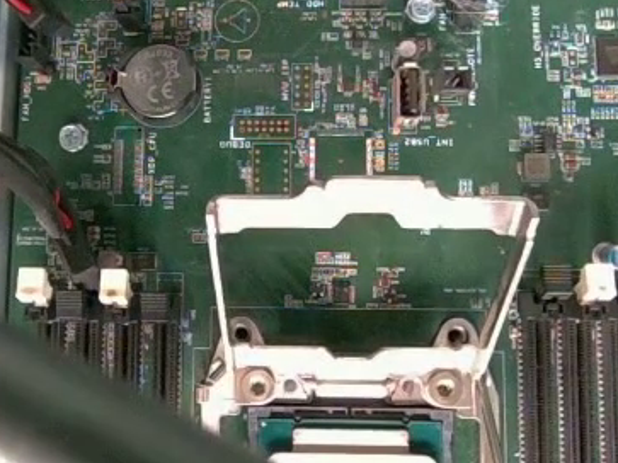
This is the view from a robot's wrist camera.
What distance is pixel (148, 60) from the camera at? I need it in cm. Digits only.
17.5
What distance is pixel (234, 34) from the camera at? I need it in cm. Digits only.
18.2
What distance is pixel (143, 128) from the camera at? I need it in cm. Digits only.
18.0
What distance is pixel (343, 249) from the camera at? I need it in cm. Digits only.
17.8
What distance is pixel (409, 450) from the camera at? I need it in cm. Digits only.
16.9
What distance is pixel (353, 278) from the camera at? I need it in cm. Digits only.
17.8
